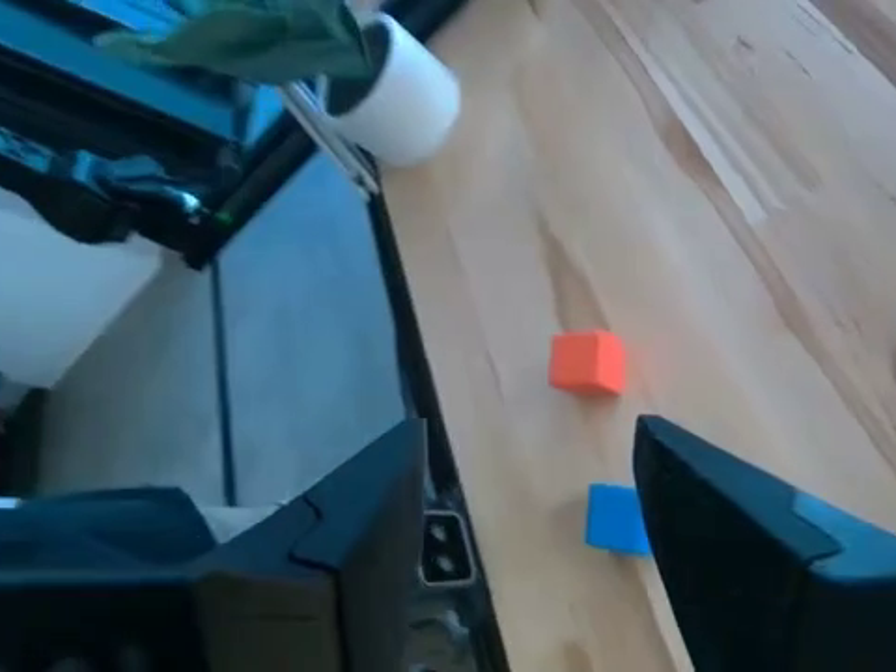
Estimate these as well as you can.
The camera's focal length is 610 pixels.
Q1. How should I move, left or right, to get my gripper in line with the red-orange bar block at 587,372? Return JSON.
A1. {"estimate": "right"}

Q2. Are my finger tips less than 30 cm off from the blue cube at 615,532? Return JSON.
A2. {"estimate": true}

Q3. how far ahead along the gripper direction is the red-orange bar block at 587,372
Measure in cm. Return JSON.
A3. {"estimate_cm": 20.2}

